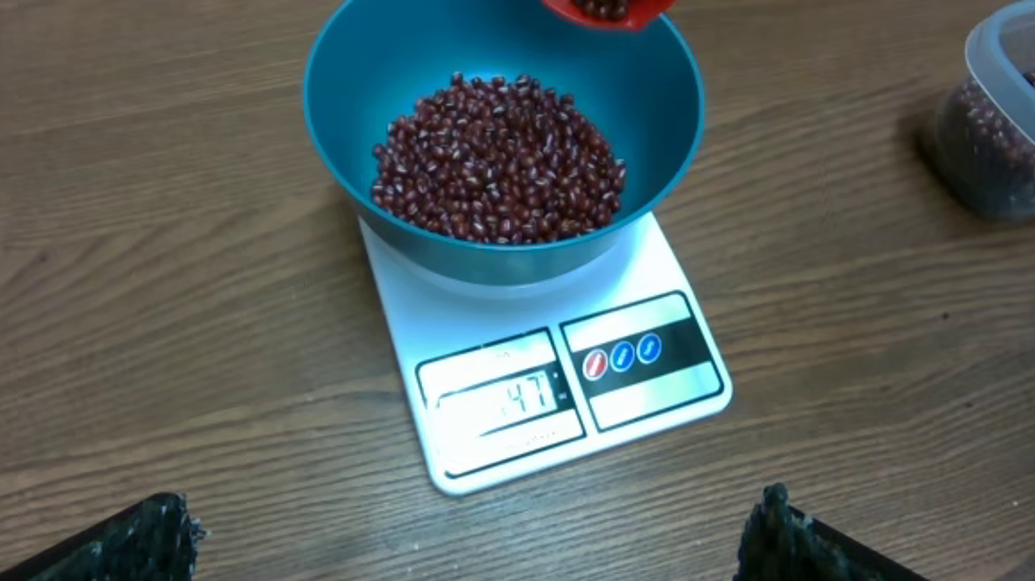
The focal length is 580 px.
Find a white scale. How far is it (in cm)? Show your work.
Pixel: (565, 365)
Opposite edges: (400, 362), (685, 279)
Size in pixels = √((685 − 400)² + (362 − 279)²) = 297 px
Physical size ≈ 15.1 cm
Distance from the camera = focal length × physical size / size in pixels = 580 × 15.1 / 297 = 29.5 cm
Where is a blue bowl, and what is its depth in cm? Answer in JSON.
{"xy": [394, 45], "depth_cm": 28.7}
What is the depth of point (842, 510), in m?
0.273
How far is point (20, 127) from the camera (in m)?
0.356
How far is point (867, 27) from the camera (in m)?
0.419
